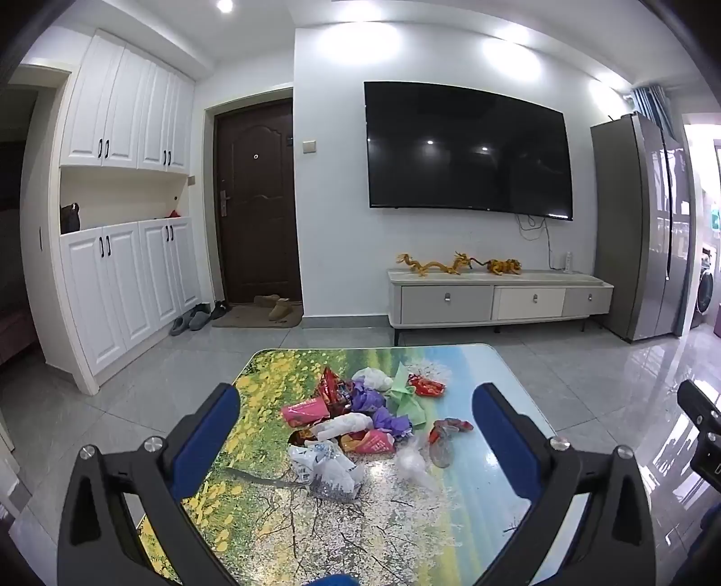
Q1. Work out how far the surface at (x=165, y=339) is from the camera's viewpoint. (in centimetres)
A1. Approximately 181.4 cm

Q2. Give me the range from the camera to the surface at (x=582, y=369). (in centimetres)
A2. Approximately 117.6 cm

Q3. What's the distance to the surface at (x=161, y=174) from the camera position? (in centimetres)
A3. Approximately 168.2 cm

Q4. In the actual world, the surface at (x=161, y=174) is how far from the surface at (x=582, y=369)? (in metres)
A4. Approximately 3.313 m

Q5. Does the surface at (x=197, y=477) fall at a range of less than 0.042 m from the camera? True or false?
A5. False

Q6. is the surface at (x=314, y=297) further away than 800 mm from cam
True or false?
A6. True

